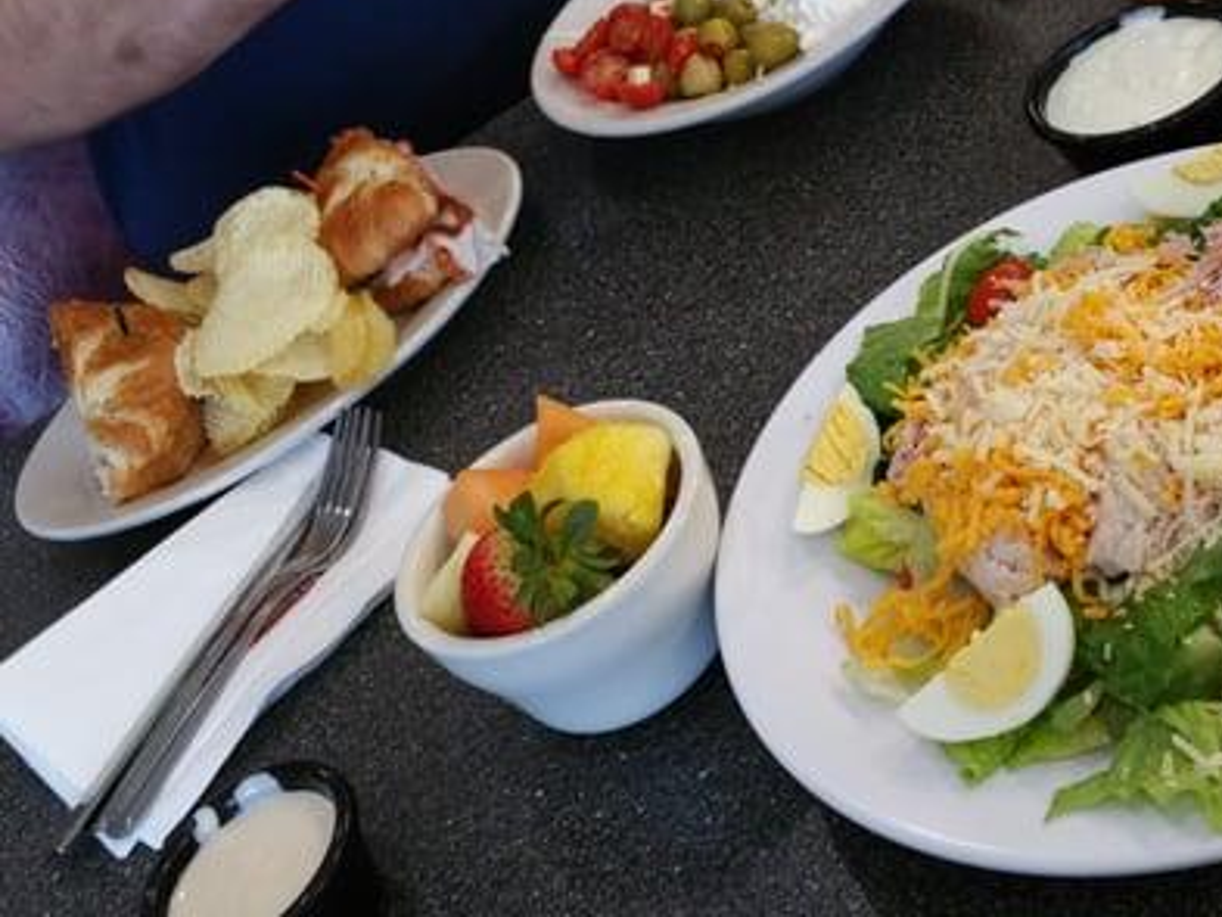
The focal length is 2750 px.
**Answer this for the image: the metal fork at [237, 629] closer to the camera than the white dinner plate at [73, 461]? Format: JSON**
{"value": true}

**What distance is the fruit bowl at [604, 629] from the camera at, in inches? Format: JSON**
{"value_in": 31.5}

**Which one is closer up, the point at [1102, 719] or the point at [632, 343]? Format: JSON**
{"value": "point at [1102, 719]"}

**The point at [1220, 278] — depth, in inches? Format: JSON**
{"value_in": 32.5}

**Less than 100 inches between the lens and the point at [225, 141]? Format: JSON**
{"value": true}

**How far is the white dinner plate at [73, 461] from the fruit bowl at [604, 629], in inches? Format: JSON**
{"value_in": 15.0}

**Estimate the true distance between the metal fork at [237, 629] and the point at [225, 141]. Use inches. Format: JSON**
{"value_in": 20.0}

